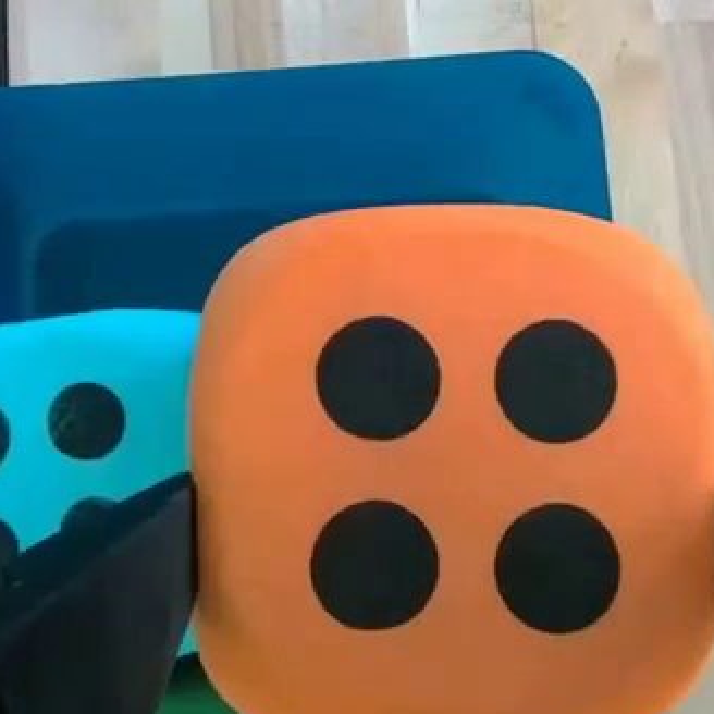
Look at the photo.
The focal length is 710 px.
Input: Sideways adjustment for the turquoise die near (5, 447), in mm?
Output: 96 mm to the left
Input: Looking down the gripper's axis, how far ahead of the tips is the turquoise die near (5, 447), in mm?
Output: 41 mm
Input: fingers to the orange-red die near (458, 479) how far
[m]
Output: 0.015 m
